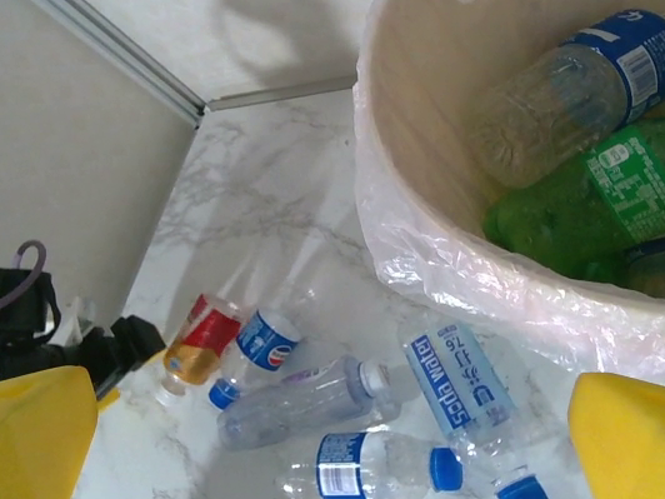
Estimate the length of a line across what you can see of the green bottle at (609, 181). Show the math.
Actual size ≈ 5.6 cm
Edges: (592, 149), (641, 242)
Size in pixels = √((641 − 592)² + (242 − 149)²) = 105 px
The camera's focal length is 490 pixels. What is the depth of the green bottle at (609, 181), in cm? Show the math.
Depth = focal length × actual size ÷ size in pixels = 490 × 5.6 ÷ 105 = 26.1 cm
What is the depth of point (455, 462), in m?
0.380
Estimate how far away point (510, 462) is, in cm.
38.6
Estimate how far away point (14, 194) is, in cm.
69.0
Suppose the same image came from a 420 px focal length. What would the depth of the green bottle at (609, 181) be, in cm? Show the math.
Depth = focal length × actual size ÷ size in pixels = 420 × 5.6 ÷ 105 = 22.4 cm
